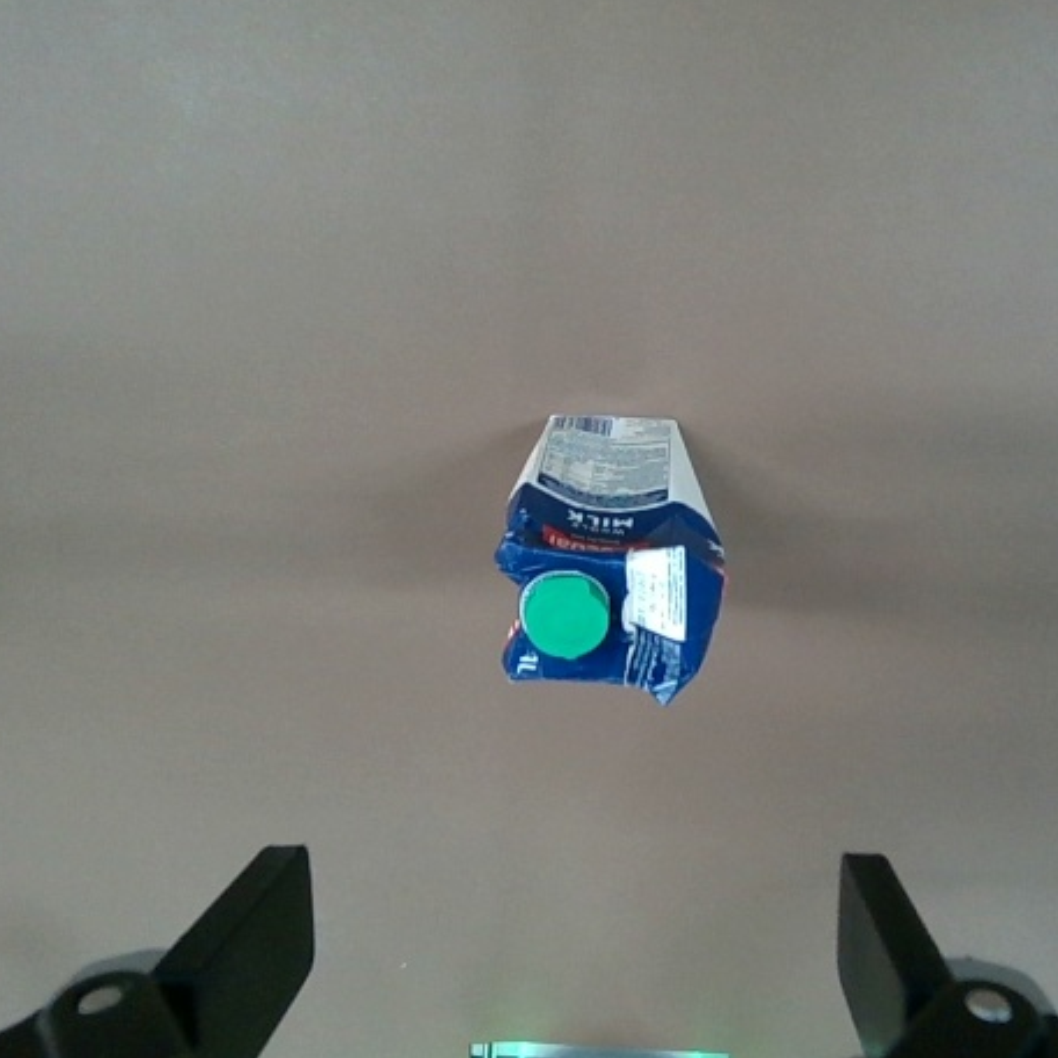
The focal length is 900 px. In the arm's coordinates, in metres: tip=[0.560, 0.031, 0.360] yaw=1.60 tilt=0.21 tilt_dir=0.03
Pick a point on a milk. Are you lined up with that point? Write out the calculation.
Milk: at (604, 581)
Going straight down, the gripper lands at: (608, 562)
Error right in the picture ≈ -0.001 m
Error up in the picture ≈ -0.008 m
Picture right, in the arm's axes = (cos(yaw), sin(yaw)) = (cos(1.60), sin(1.60)) = (-0.029, 1.000)
Picture up, in the arm's axes = (-sin(yaw), cos(yaw)) = (-1.000, -0.029)
Move = error right × picture right + error up × picture up = -0.001 × (-0.029, 1.000) + (-0.008) × (-1.000, -0.029) = (0.008, -0.001) m
New position = tip + move = (0.560, 0.031) + (0.008, -0.001) = (0.568, 0.030) m
Length of the move = √(0.008² + (-0.001)²) = 0.008 m
Lined up (within 0.02 m)? 0.008 < 0.02, so yes
